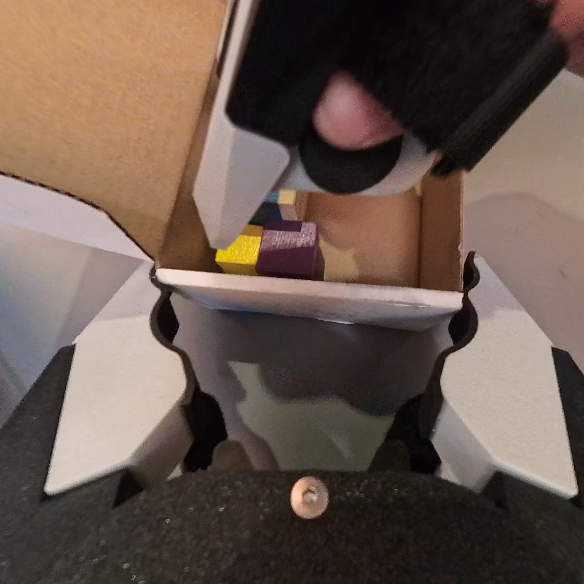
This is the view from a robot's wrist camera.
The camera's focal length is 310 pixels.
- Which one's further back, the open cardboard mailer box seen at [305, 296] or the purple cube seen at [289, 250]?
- The purple cube.
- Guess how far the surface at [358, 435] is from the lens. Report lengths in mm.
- 138mm.
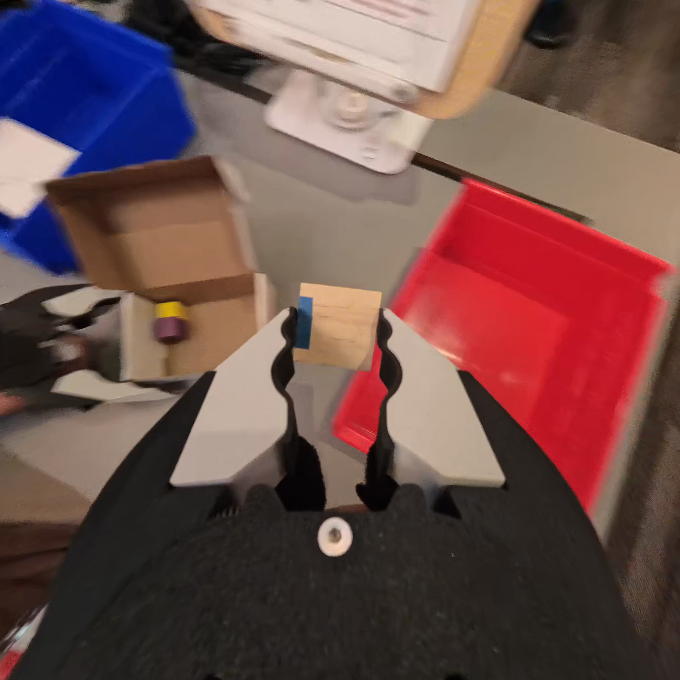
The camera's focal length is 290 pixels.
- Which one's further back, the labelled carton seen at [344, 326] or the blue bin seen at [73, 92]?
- The blue bin.
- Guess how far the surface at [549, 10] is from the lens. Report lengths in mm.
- 1288mm.
